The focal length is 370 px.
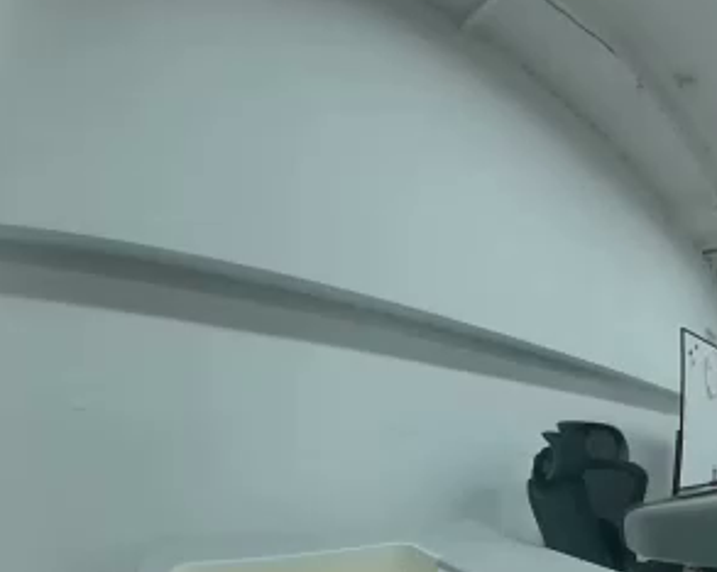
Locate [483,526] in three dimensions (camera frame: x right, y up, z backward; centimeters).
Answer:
(38.2, -77.4, -97.1)

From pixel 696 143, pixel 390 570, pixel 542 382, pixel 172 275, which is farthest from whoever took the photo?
pixel 696 143

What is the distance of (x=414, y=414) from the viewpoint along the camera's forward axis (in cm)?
129.5

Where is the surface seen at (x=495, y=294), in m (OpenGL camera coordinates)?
(0.544, -0.017, -1.442)

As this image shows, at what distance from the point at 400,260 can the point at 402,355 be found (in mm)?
346

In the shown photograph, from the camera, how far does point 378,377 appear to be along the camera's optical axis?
1.283 metres

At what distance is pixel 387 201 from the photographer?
1.344m

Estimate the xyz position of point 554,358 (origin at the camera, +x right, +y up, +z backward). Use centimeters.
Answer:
(96.6, -32.3, -164.8)

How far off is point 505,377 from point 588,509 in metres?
0.686

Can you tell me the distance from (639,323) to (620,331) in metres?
0.314

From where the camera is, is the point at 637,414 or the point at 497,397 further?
the point at 637,414

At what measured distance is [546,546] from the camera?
772 millimetres

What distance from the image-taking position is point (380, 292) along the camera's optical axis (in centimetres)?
122.8

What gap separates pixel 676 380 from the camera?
2113 millimetres

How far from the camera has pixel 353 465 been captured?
114.7cm

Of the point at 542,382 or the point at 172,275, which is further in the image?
the point at 542,382

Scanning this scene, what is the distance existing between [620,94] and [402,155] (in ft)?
5.526

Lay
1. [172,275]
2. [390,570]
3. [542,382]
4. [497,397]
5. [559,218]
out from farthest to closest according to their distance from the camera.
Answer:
1. [559,218]
2. [542,382]
3. [497,397]
4. [172,275]
5. [390,570]

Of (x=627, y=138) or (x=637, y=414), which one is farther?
(x=627, y=138)

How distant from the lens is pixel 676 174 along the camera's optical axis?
7.647ft

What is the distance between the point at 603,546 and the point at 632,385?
58.58 inches

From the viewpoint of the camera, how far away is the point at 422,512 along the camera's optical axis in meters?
1.178

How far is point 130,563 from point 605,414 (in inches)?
93.27
